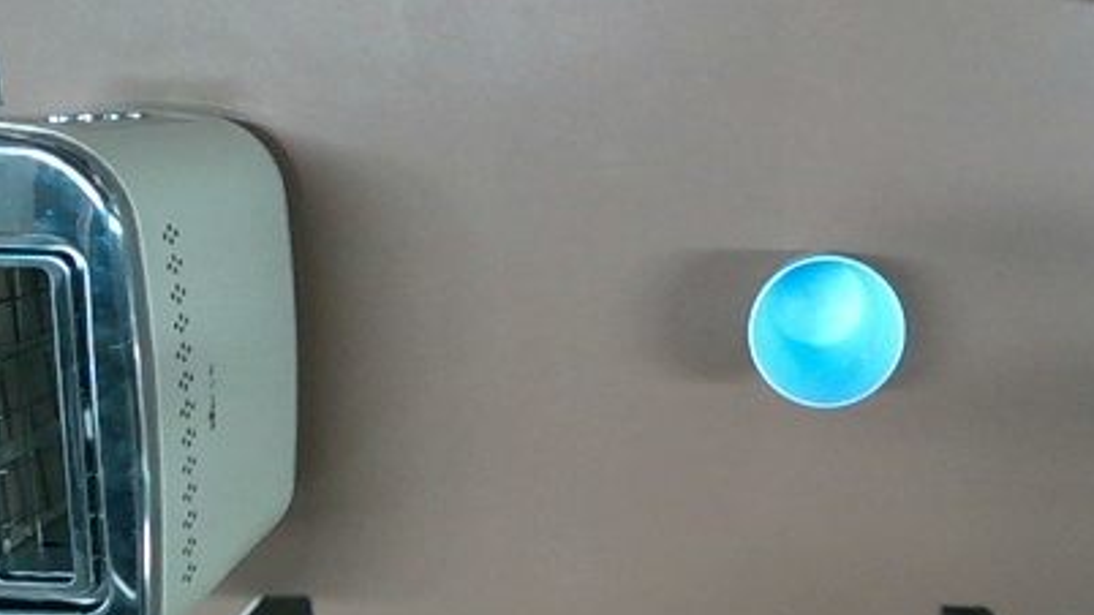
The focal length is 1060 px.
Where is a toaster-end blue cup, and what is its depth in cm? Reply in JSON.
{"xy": [831, 330], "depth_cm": 59.6}
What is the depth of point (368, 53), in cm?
58.7
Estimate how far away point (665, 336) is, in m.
0.611
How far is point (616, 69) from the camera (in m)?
0.586
